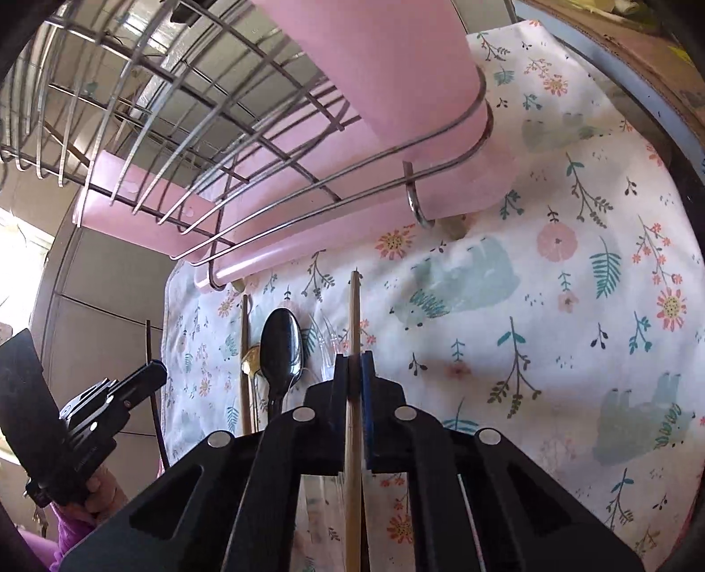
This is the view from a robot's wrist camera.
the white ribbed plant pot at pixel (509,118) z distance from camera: not visible
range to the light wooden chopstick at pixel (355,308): 13.9 cm
